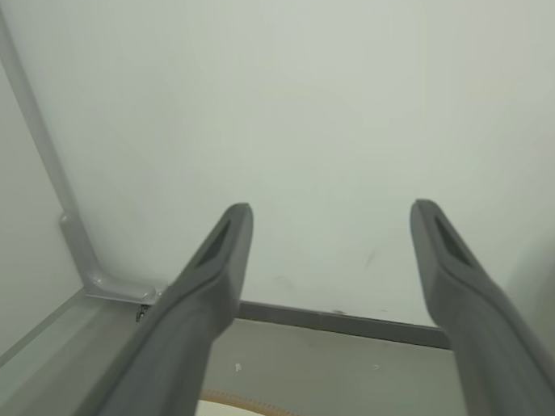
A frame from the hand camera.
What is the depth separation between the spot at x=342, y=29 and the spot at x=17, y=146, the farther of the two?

approx. 22.4cm

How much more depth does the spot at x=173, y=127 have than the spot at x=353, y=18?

approx. 17.9cm

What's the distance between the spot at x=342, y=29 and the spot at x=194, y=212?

approx. 40.5cm

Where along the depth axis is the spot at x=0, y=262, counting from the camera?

approx. 70.3cm

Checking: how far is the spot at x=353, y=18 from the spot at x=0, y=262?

approx. 68.7cm

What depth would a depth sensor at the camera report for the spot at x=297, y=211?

approx. 64.9cm

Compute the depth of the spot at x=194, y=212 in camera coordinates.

approx. 72.9cm

